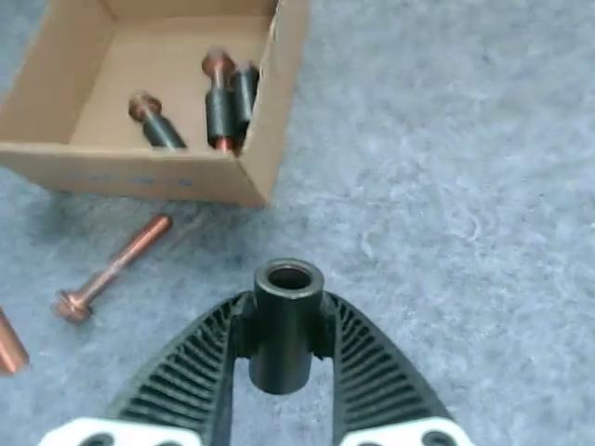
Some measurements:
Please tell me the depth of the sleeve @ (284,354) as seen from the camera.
Approx. 108 millimetres
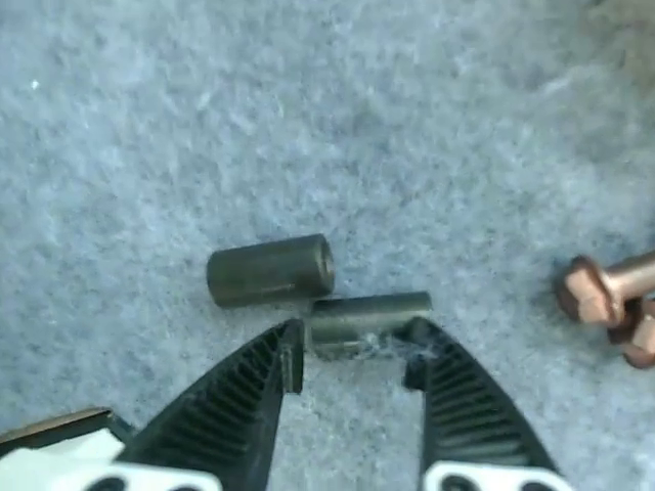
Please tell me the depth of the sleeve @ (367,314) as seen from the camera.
Approx. 127 millimetres
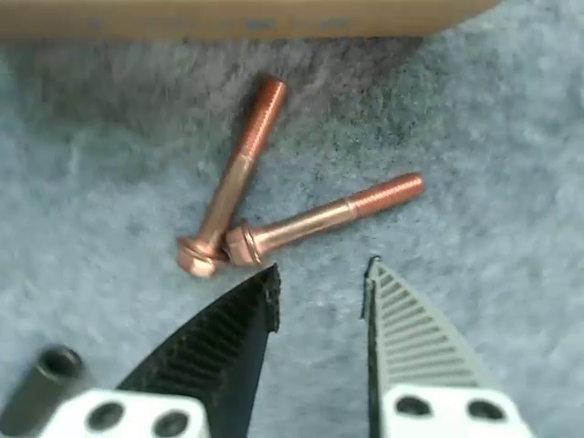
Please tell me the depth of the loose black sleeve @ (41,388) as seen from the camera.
Approx. 148 millimetres
